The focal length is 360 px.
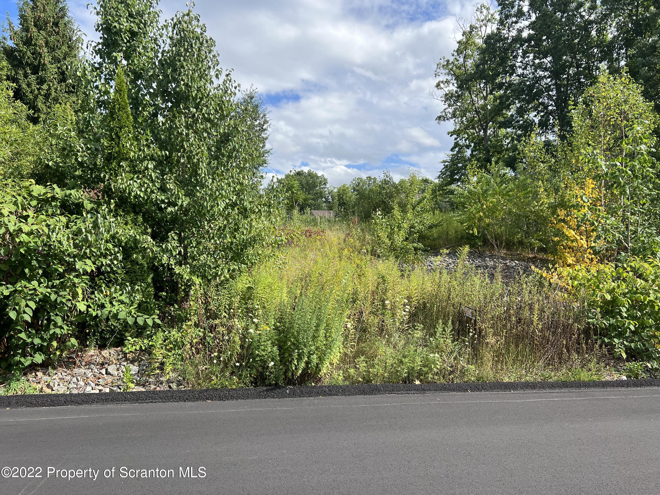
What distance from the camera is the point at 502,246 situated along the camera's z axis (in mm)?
8984

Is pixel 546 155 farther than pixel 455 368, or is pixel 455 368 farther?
pixel 546 155

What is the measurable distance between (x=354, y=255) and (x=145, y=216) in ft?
13.0

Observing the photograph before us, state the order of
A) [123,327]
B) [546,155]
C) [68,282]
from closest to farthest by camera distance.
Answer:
1. [68,282]
2. [123,327]
3. [546,155]

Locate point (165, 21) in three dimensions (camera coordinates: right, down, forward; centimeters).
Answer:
(-181, -250, 401)

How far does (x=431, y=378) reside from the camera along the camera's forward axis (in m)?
3.67

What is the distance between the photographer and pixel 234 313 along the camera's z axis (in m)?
4.03

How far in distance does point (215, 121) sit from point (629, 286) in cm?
513

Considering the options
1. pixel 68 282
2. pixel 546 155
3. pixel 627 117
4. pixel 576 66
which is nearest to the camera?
pixel 68 282

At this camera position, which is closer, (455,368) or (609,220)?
(455,368)

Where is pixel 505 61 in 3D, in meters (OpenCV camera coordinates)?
(9.30, -9.89, 19.23)

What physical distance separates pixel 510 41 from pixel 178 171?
21.3 metres

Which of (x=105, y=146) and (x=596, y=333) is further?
(x=596, y=333)

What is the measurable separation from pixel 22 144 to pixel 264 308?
374 cm

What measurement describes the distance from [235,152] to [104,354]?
265cm

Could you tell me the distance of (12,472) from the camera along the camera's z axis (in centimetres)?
210

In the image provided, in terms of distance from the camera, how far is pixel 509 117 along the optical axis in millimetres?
19688

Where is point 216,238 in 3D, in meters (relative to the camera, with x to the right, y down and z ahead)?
(-1.26, -0.10, 4.03)

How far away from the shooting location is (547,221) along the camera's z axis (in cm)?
785

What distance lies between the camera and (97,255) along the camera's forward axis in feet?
11.2

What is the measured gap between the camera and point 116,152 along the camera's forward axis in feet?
12.0

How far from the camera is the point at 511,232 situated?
29.7ft

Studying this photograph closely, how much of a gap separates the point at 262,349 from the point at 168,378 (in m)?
0.97
